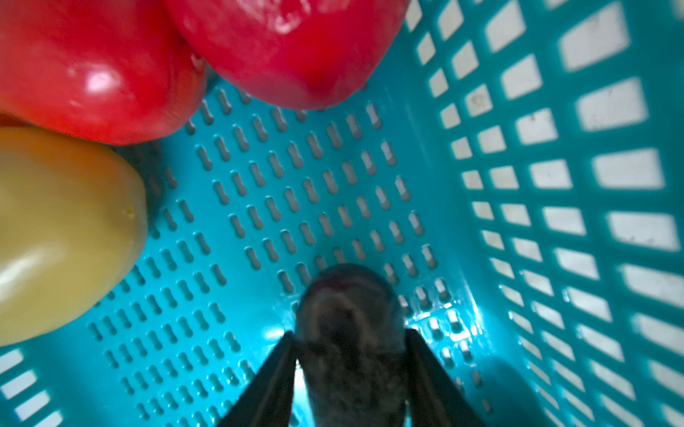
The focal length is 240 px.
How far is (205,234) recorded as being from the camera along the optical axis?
108 millimetres

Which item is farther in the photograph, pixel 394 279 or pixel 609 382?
pixel 394 279

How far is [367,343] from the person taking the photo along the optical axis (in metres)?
0.077

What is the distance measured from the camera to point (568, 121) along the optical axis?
0.152 ft

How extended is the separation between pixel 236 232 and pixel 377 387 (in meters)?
0.080

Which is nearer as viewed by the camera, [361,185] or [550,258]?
[550,258]

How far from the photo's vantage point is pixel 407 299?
0.108 m

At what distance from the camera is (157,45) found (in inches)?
2.51

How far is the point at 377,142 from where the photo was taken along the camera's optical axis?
0.099 metres

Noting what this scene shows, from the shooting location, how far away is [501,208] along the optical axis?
0.074 m

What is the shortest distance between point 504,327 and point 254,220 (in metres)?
0.114

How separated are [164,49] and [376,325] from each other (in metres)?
0.097

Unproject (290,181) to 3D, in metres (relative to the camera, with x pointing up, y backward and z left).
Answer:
(0.011, -0.103, 0.026)

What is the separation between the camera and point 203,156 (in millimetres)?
104

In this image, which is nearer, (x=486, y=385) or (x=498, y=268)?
(x=498, y=268)

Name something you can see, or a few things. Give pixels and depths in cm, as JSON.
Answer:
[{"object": "dark eggplant", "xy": [347, 314], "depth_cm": 7.8}]

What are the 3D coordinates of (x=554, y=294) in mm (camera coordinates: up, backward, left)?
(-23, -68, -57)

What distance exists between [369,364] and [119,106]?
10.1 cm
